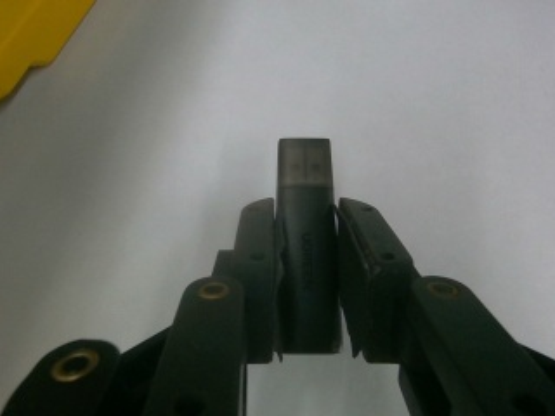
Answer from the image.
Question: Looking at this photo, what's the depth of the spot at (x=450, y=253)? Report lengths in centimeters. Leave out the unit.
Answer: 14.9

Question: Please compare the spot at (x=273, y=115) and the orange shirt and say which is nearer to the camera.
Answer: not in frame

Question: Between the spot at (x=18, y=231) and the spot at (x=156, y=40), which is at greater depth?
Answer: spot at (x=156, y=40)

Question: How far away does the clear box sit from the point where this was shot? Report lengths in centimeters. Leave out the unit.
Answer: not in the image

